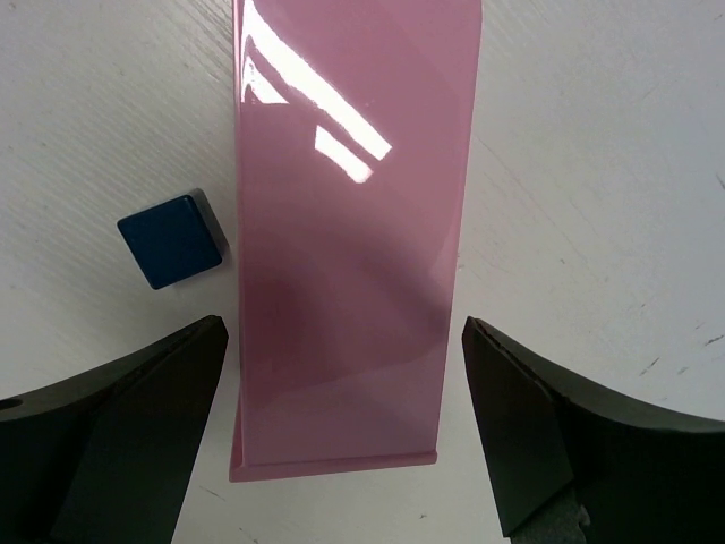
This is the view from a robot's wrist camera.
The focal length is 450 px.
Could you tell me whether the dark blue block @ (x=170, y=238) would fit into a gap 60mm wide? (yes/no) Yes
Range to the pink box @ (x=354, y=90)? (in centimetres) 13cm
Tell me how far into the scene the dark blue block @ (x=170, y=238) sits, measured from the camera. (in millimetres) 169mm
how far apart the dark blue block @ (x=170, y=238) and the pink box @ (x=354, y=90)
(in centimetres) 9cm
